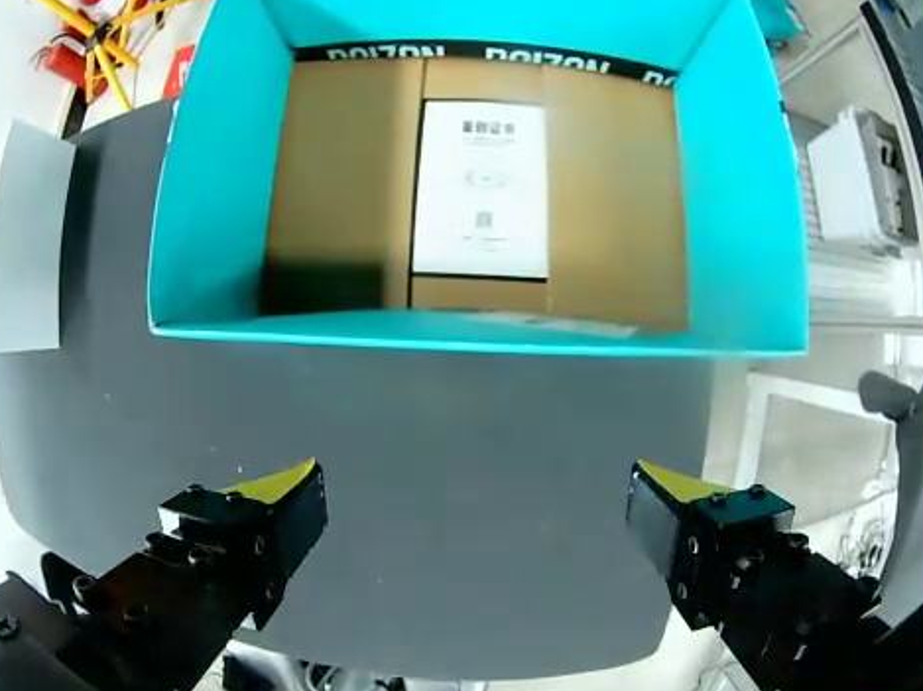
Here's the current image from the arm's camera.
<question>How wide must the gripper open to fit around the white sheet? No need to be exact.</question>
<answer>approximately 11 cm</answer>
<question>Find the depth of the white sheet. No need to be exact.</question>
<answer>approximately 35 cm</answer>
